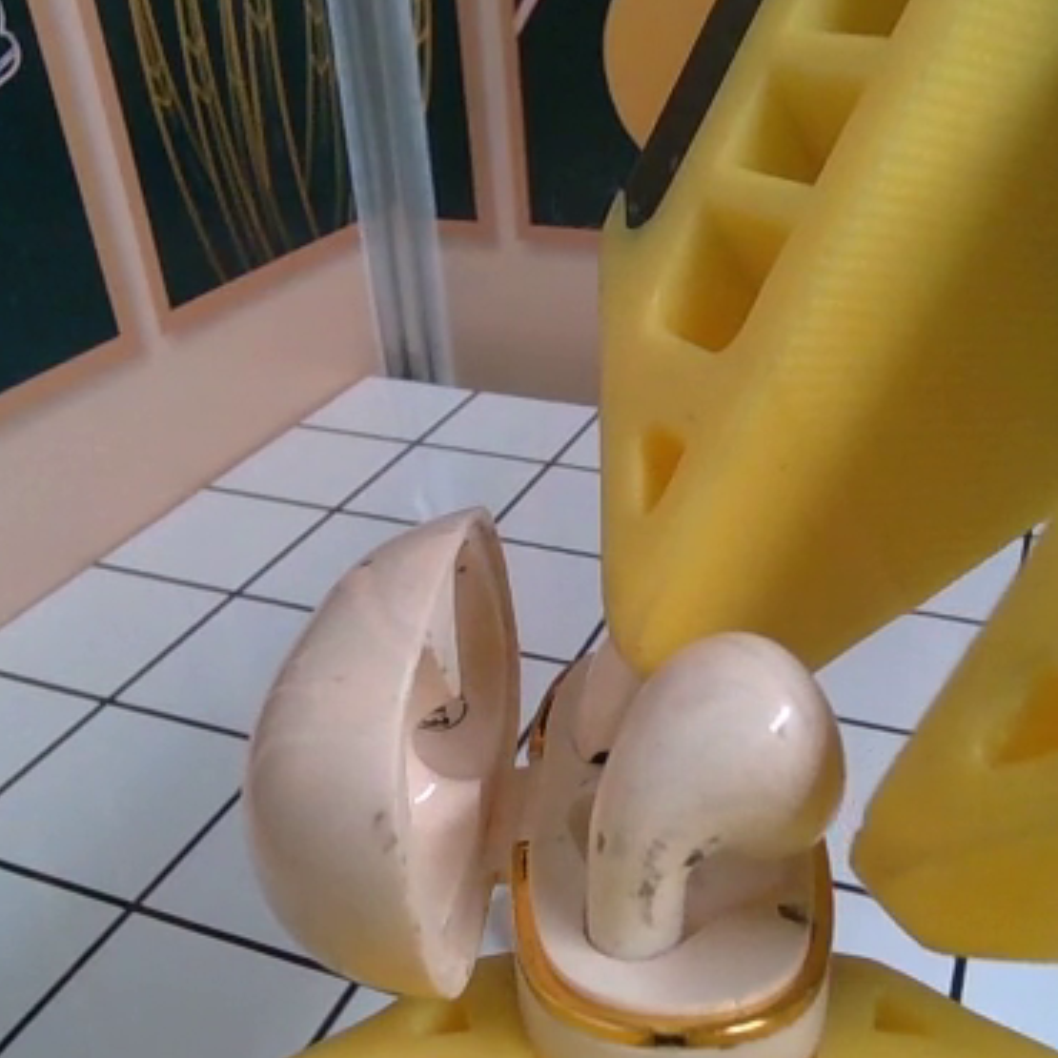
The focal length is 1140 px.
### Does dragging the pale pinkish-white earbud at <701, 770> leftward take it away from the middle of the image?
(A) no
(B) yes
(A)

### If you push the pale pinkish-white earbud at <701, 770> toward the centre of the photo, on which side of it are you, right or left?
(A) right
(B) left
(A)

